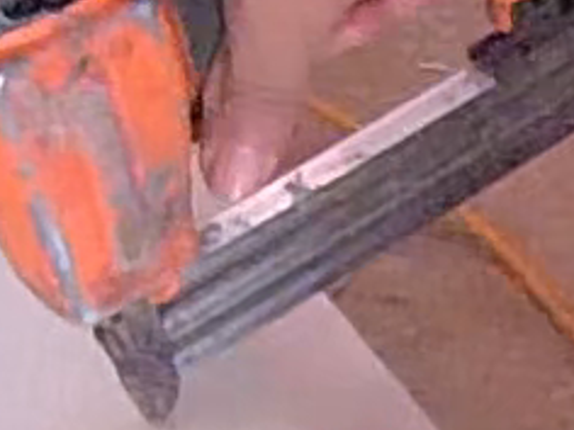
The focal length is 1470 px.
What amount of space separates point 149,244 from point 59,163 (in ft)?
0.135

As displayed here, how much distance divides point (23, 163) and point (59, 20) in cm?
3.6

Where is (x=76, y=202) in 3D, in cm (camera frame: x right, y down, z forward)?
(-5.1, -0.3, 35.3)

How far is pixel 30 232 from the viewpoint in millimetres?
357

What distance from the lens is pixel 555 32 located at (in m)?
0.471

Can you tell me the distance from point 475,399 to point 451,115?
954 millimetres

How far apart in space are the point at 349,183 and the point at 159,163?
9.7cm

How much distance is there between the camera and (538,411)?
54.27 inches

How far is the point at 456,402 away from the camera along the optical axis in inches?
54.44

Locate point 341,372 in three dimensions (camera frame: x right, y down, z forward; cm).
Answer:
(1.9, 5.4, 51.2)

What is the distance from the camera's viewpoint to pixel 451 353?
140.9 cm

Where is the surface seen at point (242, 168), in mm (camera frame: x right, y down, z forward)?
(-12, -12, 386)

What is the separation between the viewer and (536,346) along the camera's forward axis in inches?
55.76

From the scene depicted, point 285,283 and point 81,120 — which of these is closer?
point 81,120

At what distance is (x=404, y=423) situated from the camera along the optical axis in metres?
0.501

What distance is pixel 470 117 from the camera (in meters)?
0.465

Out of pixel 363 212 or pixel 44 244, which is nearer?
pixel 44 244

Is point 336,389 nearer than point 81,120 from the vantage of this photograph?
No

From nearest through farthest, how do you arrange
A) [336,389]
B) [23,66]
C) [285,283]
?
1. [23,66]
2. [285,283]
3. [336,389]

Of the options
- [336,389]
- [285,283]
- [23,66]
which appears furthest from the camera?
[336,389]

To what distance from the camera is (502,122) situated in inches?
18.65

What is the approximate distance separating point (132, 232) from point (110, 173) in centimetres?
2.0
